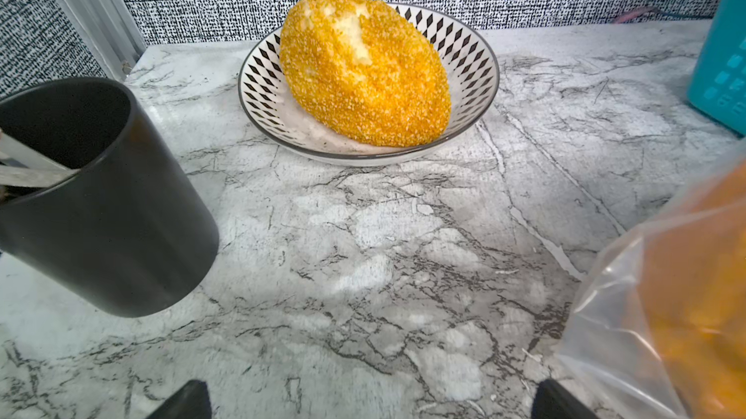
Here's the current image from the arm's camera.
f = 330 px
Prompt: For alignment with the bag at column 733, row 378, would you move the gripper left or right?
Response: right

